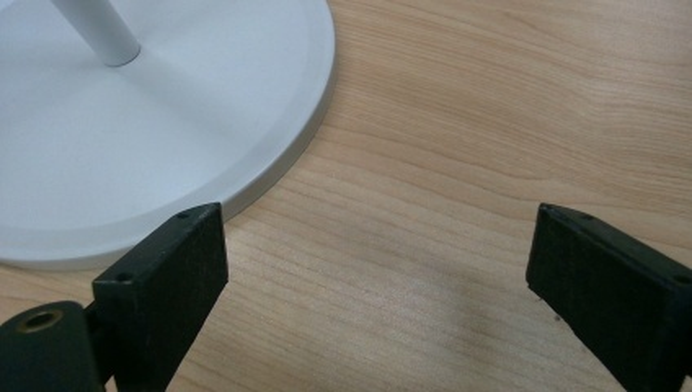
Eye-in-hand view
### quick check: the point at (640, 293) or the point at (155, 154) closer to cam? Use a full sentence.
Comparing the point at (640, 293) with the point at (155, 154), the nearer to the camera is the point at (640, 293).

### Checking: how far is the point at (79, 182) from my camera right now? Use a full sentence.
Looking through the camera, the point at (79, 182) is about 139 mm away.

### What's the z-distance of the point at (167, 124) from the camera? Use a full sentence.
From the look of it, the point at (167, 124) is 150 mm from the camera.

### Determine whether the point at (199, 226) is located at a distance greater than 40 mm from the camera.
Yes.

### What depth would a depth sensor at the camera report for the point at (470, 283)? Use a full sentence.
The range from the camera to the point at (470, 283) is 124 mm.

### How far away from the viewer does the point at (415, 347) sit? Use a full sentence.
The z-distance from the camera to the point at (415, 347) is 115 mm.

